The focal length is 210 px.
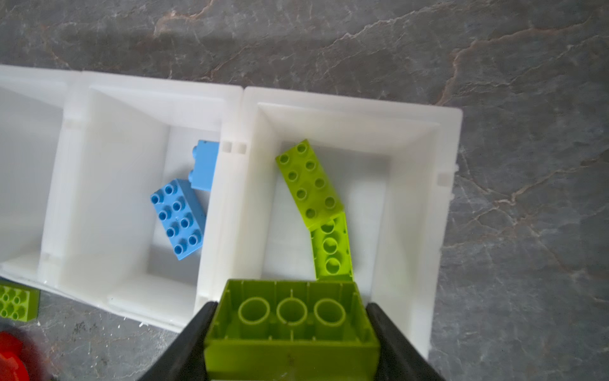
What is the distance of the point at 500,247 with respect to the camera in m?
0.172

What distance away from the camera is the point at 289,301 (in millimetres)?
80

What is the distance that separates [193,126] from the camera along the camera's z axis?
206 mm

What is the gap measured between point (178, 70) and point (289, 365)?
0.857 ft

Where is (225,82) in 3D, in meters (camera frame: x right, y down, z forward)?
(-0.067, -0.103, 0.216)

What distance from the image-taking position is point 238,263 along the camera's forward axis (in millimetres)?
133

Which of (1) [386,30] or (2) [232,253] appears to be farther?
(1) [386,30]

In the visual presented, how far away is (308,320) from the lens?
0.263ft

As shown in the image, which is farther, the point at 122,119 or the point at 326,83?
the point at 326,83

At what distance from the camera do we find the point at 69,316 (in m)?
0.238

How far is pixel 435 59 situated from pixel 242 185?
19.5cm

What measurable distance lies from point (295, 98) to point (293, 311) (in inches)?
3.98

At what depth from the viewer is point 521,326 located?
168mm

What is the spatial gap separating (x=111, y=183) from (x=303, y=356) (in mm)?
185

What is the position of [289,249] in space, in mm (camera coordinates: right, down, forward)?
(-3, 50, 195)

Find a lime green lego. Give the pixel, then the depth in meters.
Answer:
[292,326], 0.074 meters

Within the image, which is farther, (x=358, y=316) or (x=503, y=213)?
(x=503, y=213)

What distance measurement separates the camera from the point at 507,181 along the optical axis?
173 millimetres
